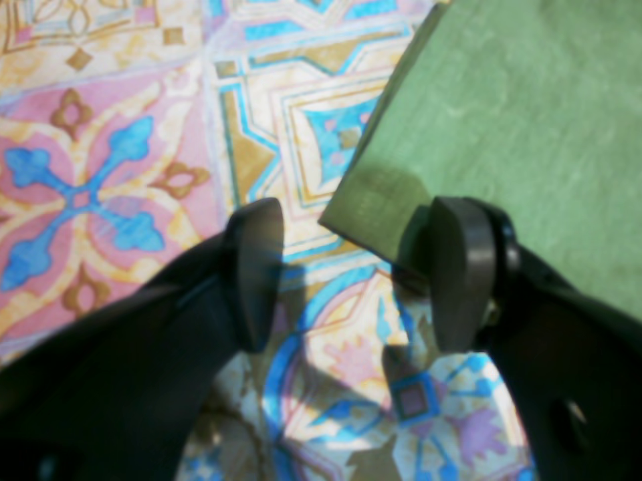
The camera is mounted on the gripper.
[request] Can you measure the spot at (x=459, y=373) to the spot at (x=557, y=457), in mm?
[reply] ~44 mm
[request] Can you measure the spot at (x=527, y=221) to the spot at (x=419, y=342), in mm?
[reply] ~54 mm
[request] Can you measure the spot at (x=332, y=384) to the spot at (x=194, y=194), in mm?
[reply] ~77 mm
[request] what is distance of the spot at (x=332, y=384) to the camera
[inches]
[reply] ~4.3 in
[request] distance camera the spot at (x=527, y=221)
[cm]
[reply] ~11.3 cm
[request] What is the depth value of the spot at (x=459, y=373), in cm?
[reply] ~10.8 cm
